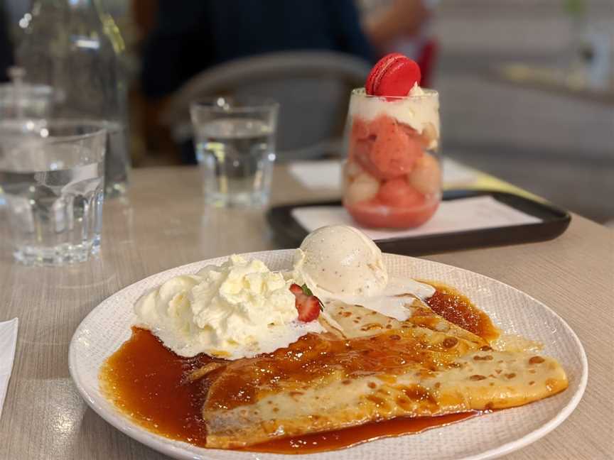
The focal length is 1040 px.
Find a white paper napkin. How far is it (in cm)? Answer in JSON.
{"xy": [435, 226], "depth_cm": 87.2}
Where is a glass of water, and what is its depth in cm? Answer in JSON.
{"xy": [236, 149], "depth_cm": 96.9}
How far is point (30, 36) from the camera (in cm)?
100.8
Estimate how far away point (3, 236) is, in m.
0.88
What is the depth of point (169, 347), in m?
0.66
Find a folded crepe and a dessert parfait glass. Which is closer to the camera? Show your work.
Folded crepe: at (372, 375), depth: about 62.0 cm
Dessert parfait glass: at (392, 158), depth: about 82.9 cm
Comparison: 62.0 < 82.9
Closer: folded crepe
